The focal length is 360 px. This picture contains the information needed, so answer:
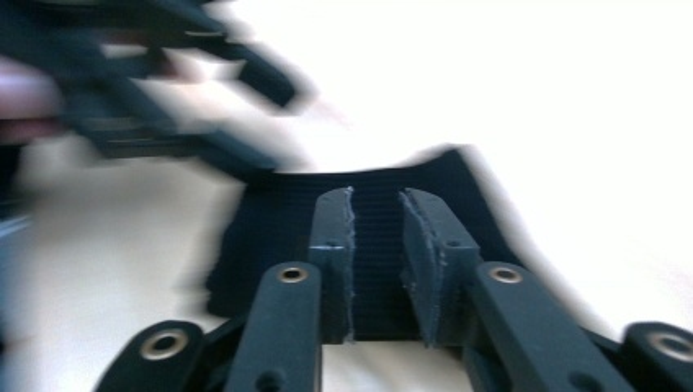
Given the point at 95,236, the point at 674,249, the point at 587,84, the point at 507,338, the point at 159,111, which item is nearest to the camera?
the point at 507,338

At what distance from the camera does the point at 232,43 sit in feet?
0.559

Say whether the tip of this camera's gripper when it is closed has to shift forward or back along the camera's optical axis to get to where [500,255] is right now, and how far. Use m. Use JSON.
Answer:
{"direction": "forward", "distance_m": 0.036}

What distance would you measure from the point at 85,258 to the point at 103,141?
97 mm

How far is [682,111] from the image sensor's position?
201 mm

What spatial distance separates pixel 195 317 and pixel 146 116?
8.4 cm

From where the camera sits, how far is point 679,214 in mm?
161

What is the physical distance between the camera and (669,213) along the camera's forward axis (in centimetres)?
16.2

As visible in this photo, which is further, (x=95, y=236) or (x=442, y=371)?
(x=95, y=236)

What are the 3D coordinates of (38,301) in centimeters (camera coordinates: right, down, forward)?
(-14.6, 5.0, 16.7)

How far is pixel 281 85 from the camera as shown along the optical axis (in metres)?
0.185

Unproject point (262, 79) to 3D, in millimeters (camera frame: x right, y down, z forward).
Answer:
(-43, -60, 183)

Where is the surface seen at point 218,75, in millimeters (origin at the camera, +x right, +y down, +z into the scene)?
(-100, -94, 278)

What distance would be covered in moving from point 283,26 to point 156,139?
9.15 inches

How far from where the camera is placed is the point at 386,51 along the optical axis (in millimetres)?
275

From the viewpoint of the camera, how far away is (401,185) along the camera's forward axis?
0.183 metres

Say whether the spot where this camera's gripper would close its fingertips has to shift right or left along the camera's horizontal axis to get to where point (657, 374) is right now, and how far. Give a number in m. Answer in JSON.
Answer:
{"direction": "right", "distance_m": 0.035}

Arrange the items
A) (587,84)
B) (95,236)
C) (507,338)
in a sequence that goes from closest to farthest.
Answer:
1. (507,338)
2. (95,236)
3. (587,84)

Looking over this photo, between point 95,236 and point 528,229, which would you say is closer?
point 528,229

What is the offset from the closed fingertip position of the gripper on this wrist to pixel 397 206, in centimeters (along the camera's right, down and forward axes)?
(1.7, -0.1, 6.1)

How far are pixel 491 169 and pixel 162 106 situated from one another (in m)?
0.158

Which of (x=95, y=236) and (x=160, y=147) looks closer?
(x=160, y=147)

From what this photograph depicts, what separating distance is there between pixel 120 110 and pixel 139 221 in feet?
0.290

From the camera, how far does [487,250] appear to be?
0.496ft

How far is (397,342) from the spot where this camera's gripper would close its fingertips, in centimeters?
5.0

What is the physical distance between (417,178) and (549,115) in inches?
3.81

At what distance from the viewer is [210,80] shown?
0.275m
